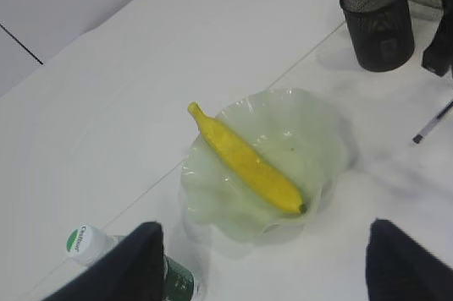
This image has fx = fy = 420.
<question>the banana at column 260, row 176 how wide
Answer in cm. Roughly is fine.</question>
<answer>Around 4 centimetres across.</answer>
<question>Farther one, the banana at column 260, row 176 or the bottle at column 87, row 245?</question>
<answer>The banana is the more distant one.</answer>
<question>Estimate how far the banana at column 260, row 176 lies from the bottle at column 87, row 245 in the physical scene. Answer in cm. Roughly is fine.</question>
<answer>Around 22 centimetres, point to point.</answer>
